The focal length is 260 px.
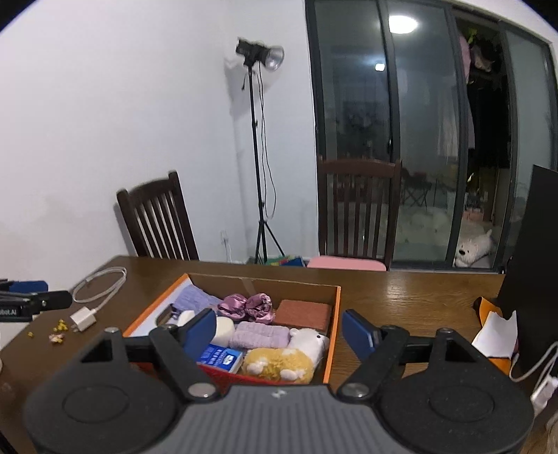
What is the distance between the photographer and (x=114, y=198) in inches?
32.85

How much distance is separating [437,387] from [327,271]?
0.603 meters

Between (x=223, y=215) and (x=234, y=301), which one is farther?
(x=223, y=215)

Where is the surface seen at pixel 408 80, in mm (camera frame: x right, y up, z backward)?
(941, 1109, -1533)

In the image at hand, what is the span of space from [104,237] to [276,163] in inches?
52.53

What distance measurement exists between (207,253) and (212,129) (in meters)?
0.785

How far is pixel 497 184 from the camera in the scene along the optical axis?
233.8 centimetres

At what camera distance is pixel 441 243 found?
6.237 feet

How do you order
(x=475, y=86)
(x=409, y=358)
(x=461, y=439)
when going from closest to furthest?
(x=461, y=439), (x=409, y=358), (x=475, y=86)

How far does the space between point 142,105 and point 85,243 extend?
0.625 m

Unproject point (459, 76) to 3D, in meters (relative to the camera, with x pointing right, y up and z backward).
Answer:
(1.333, 1.175, -1.358)

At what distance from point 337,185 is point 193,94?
37.57 inches

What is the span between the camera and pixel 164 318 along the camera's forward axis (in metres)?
0.440

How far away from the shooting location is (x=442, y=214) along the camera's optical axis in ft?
6.019

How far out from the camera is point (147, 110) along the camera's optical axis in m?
0.963

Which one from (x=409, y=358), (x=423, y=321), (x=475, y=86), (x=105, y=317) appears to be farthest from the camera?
(x=475, y=86)

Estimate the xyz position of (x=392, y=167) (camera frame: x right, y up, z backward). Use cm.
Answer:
(49.1, 26.9, -104.4)

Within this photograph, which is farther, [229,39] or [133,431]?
[229,39]

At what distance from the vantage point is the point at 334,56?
161.3 cm

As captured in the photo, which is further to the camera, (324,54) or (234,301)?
(324,54)

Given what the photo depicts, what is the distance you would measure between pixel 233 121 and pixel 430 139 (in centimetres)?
147.6

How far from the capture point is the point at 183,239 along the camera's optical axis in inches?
47.29

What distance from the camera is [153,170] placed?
1.049 metres
